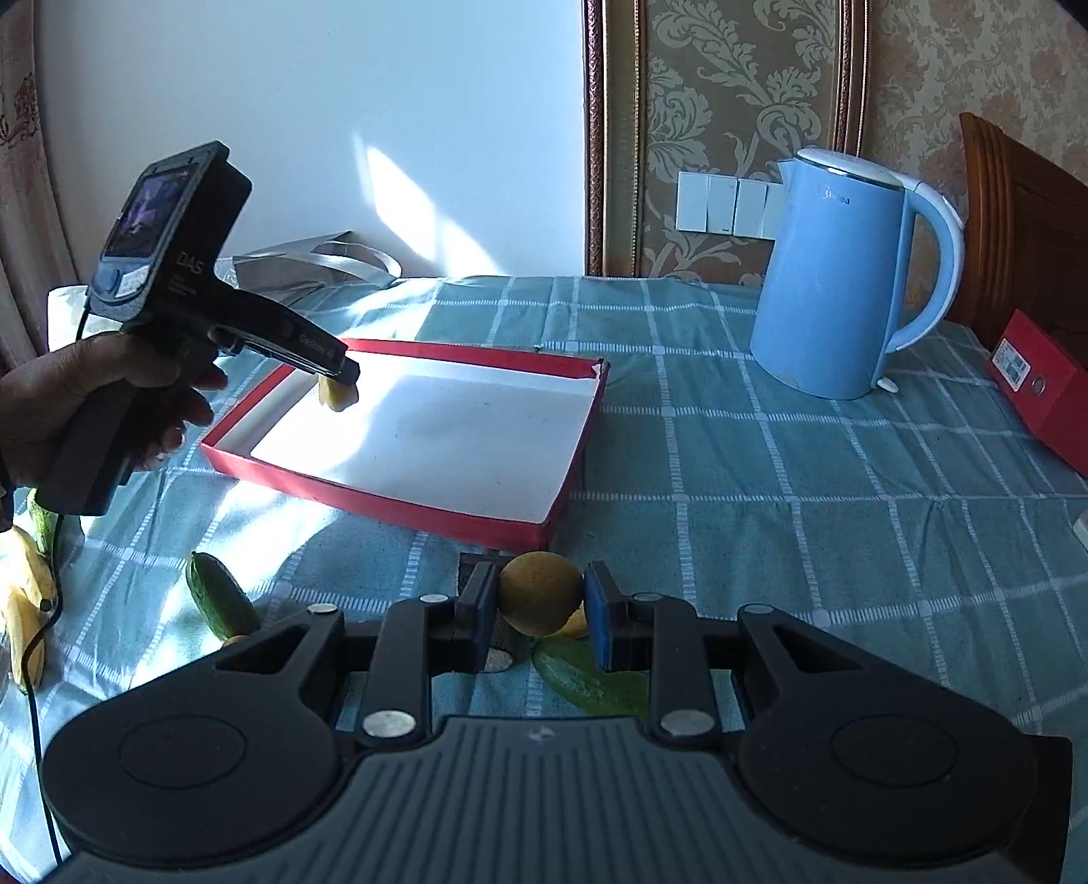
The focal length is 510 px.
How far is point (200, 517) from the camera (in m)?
0.354
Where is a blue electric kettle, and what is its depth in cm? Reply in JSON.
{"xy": [837, 279], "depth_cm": 38.9}
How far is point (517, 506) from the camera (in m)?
0.359
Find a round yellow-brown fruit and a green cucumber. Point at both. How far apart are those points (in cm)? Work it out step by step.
Round yellow-brown fruit: pixel (541, 592), depth: about 12.4 cm
Green cucumber: pixel (222, 596), depth: about 25.4 cm
Offset across the image: about 19.7 cm
Depth offset = 25.4 - 12.4 = 13.0 cm
Total distance = sqrt(offset across the image^2 + depth offset^2) = sqrt(19.7^2 + 13.0^2) = 23.6 cm
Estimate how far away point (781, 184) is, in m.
0.602
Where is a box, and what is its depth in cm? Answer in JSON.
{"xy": [381, 497], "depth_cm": 33.1}
